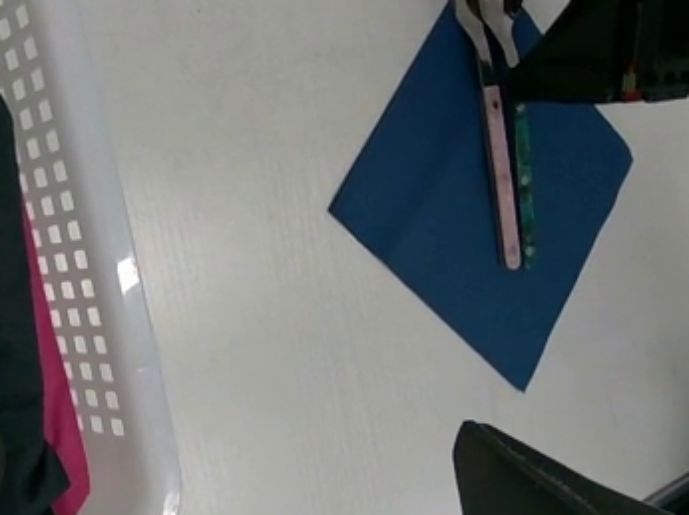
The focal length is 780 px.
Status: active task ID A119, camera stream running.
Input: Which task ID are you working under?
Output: The active task ID is A119.
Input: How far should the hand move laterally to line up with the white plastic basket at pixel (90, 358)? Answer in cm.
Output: The left-right offset of the white plastic basket at pixel (90, 358) with respect to the end effector is 5.0 cm to the left.
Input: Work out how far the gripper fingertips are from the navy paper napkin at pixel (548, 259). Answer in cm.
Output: Distance from the fingertips to the navy paper napkin at pixel (548, 259): 44.0 cm.
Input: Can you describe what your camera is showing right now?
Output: I'm looking down at a pale tabletop with a flat blue napkin or cloth on it, and some utensils with pink and green handles lying on top. On the left is part of a white perforated basket holding dark and bright pink fabric. Black parts, probably my gripper, come in from the right and the bottom.
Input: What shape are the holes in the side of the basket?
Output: They are small rectangles, close to square.
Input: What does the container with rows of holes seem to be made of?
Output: White plastic
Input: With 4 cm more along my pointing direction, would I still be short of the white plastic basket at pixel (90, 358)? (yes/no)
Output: Yes.
